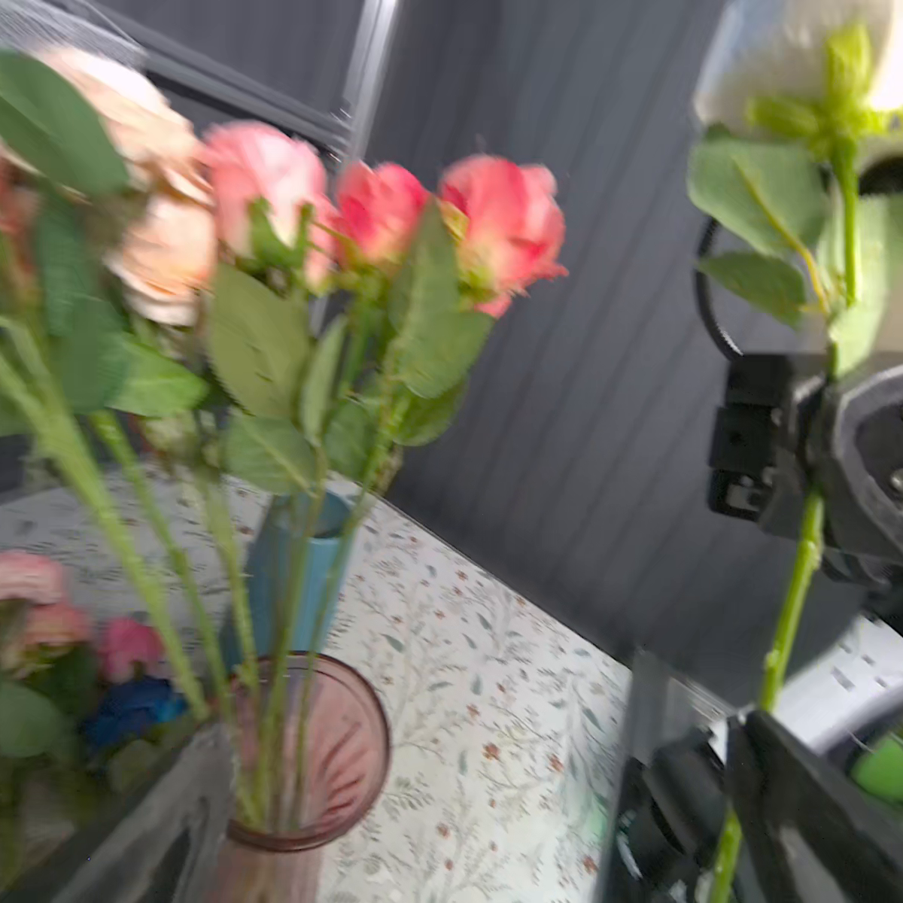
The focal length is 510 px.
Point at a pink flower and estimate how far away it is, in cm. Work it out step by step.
Location: (506, 214)
Endpoints: (459, 243), (562, 215)
Size in pixels = √((562 - 459)² + (243 - 215)²) = 107 px
Physical size ≈ 5.5 cm
Distance from the camera = focal length · physical size / size in pixels = 510 · 5.5 / 107 = 26.2 cm
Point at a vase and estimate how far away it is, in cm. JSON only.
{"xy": [345, 788], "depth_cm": 27.0}
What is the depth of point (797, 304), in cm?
16.6
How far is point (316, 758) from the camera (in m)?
0.290
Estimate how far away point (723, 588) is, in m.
0.725
